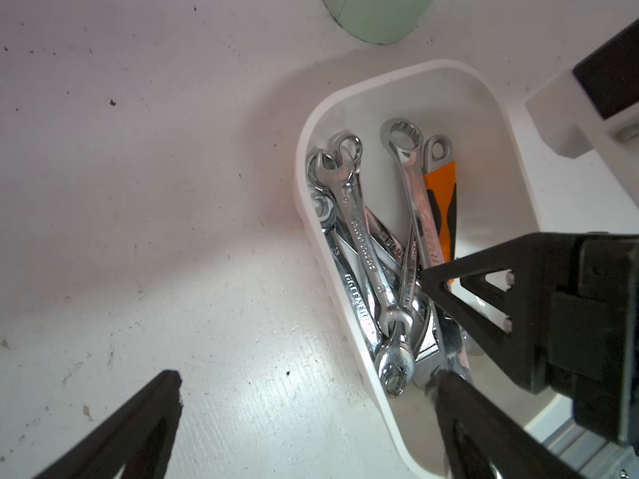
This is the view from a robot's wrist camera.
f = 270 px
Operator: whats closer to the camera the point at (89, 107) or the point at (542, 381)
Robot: the point at (542, 381)
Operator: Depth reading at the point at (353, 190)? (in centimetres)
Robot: approx. 21.8 cm
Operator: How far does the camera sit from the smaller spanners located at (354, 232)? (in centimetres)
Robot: approx. 21.9 cm
